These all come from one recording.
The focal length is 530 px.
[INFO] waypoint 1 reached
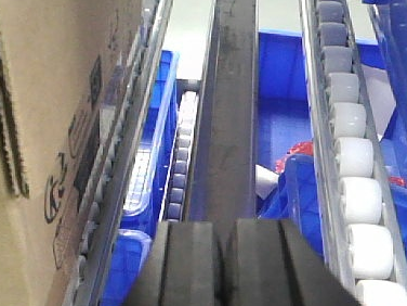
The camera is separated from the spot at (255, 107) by thirty-four centimetres.
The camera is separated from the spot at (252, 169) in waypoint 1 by thirty-two centimetres.
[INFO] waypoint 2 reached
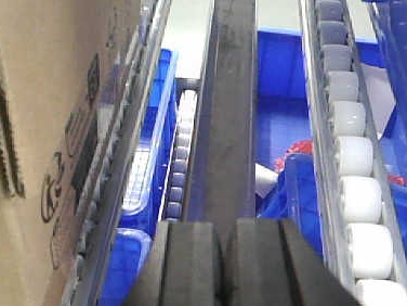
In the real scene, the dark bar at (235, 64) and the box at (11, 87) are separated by twenty-eight centimetres, point to point.
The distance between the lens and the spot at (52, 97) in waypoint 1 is twenty-one centimetres.
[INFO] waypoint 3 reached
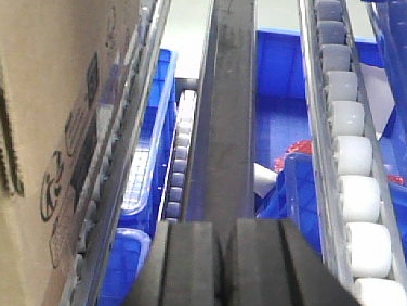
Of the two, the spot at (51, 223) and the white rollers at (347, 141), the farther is the white rollers at (347, 141).
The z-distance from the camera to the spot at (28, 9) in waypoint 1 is seventeen centimetres.
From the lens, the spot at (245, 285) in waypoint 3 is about nine centimetres away.
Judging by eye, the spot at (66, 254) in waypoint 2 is twenty-eight centimetres from the camera.
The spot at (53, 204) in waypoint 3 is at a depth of twenty-four centimetres.
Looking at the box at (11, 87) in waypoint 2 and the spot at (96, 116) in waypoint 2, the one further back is the spot at (96, 116) in waypoint 2.
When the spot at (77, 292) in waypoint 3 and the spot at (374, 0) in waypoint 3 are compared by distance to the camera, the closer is the spot at (77, 292) in waypoint 3.
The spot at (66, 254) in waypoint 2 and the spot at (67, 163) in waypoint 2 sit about five centimetres from each other.
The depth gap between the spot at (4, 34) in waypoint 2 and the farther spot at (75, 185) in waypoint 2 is twelve centimetres.
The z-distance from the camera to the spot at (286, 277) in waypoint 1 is nine centimetres.
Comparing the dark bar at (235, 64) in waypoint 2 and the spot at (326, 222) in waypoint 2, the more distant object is the dark bar at (235, 64) in waypoint 2.
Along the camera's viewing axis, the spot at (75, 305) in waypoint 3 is thirty centimetres out.
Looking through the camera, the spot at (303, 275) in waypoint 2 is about nine centimetres away.
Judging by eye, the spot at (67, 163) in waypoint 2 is twenty-five centimetres from the camera.
